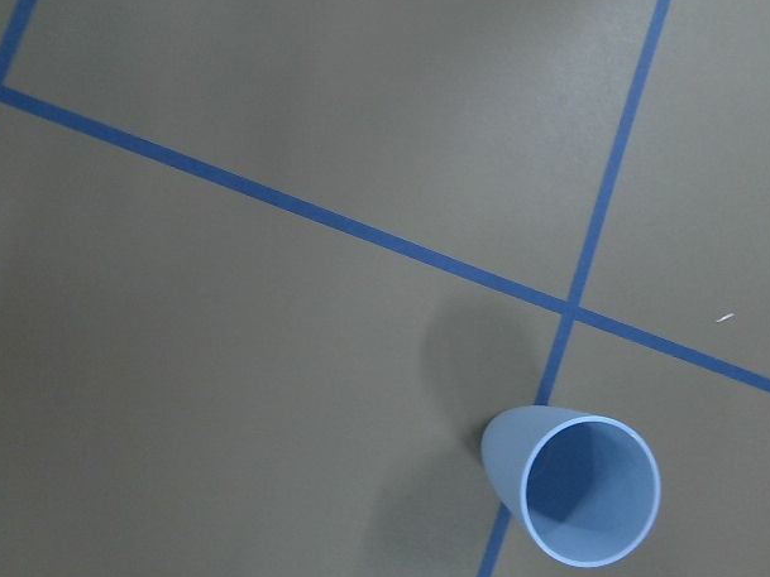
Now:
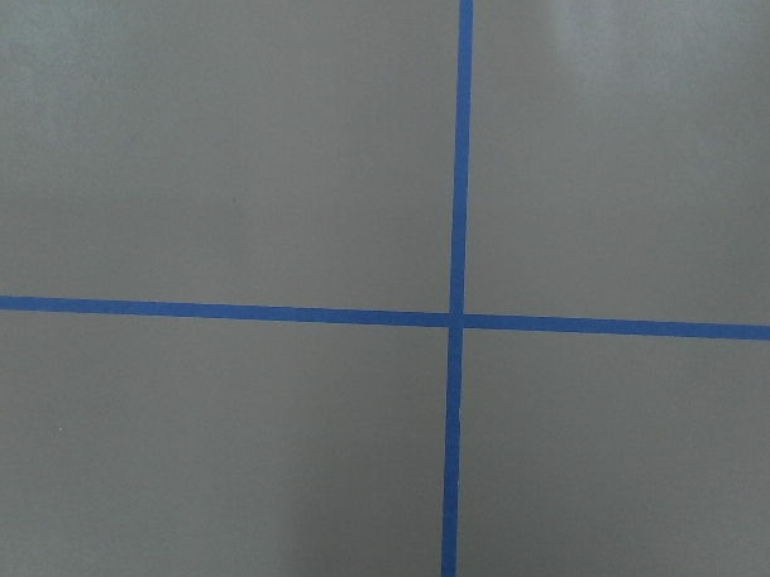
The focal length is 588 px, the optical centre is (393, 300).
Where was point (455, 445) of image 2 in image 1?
out of view
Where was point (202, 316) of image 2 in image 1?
out of view
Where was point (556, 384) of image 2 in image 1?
[87, 196]
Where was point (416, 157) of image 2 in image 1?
out of view
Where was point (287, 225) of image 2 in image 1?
out of view
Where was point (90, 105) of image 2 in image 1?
out of view
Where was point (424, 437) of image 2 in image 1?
out of view
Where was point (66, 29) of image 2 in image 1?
out of view
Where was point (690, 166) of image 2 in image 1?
[312, 27]
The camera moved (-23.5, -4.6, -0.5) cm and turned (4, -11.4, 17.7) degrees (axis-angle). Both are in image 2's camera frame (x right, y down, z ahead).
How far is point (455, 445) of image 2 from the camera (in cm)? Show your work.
Same point in image 1: out of view, so can't triangulate
Depth by eye ≈ 40.3 cm
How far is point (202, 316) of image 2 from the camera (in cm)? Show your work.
Same point in image 1: out of view, so can't triangulate
Depth by eye ≈ 41.9 cm
